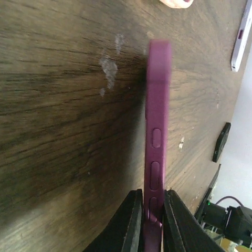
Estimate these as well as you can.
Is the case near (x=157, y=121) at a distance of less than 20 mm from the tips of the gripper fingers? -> No
